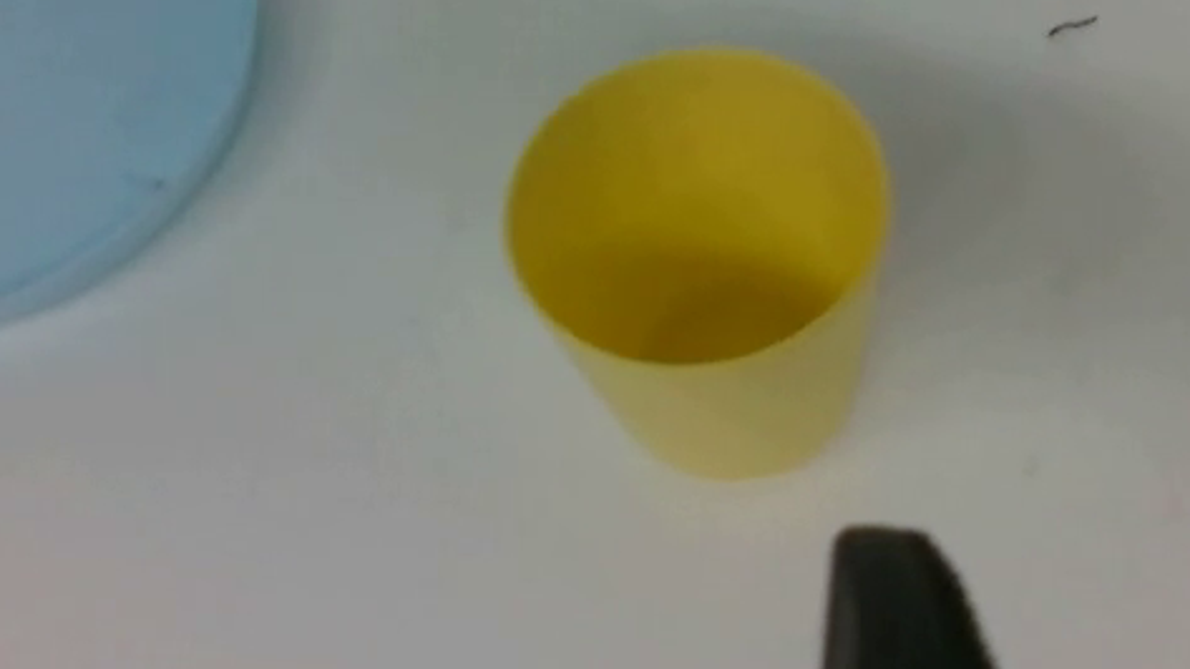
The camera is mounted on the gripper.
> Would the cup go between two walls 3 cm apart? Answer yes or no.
no
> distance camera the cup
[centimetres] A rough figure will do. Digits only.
37
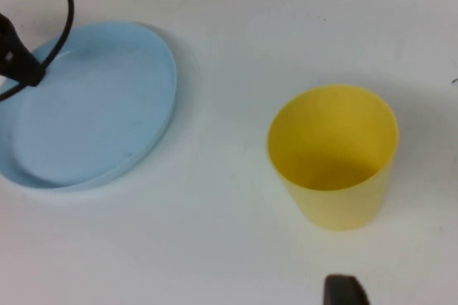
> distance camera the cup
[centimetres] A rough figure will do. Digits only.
36
